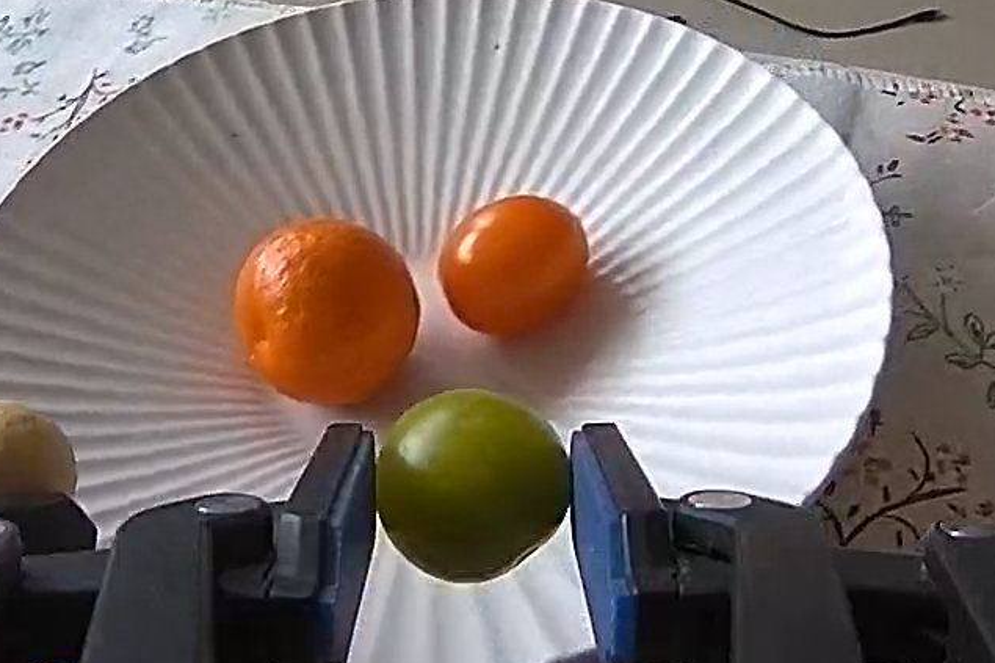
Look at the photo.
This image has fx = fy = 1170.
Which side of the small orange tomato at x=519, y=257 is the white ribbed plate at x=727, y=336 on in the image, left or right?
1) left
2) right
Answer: 2)
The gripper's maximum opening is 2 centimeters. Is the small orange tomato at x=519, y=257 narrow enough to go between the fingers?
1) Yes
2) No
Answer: 2)
